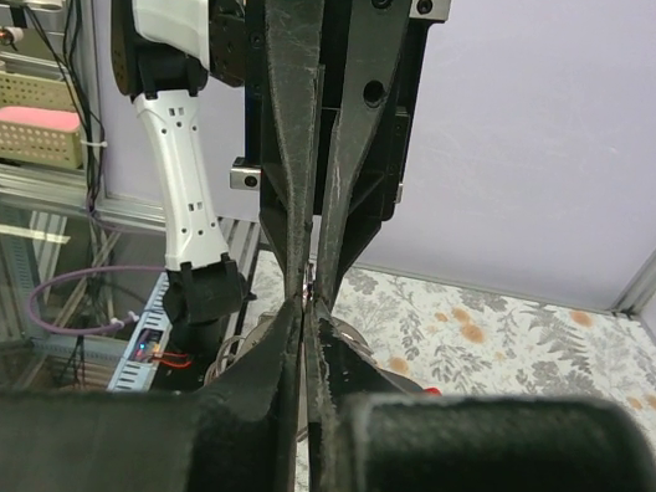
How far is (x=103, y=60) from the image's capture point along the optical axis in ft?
2.346

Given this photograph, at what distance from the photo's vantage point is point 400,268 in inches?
36.95

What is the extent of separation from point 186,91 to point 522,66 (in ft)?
1.594

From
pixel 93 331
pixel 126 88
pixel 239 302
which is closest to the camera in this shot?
pixel 126 88

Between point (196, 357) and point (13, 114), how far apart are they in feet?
2.401

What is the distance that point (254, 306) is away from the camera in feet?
2.383

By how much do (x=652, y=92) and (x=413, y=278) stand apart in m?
0.455

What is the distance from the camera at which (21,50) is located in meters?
1.169

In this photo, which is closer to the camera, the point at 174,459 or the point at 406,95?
the point at 174,459

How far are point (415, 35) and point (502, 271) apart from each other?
2.656 feet

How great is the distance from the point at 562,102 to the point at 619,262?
35.4 centimetres

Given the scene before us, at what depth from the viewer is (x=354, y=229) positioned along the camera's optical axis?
0.687ft

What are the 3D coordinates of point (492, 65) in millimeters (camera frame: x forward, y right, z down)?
(716, 239, -263)

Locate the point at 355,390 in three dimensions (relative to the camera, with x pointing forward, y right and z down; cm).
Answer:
(7.9, 0.4, 2.4)

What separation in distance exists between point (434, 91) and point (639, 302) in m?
0.585

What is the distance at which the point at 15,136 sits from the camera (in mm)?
864

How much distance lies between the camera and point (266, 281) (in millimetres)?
776

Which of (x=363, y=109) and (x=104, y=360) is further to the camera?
(x=104, y=360)

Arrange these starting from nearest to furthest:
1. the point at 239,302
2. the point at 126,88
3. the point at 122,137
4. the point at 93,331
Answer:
the point at 126,88
the point at 239,302
the point at 93,331
the point at 122,137

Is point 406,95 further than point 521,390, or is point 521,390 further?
point 521,390

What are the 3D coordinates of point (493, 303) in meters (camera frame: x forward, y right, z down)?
(0.855, 0.287, 0.100)

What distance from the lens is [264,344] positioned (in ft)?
0.339

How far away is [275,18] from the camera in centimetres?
17.2
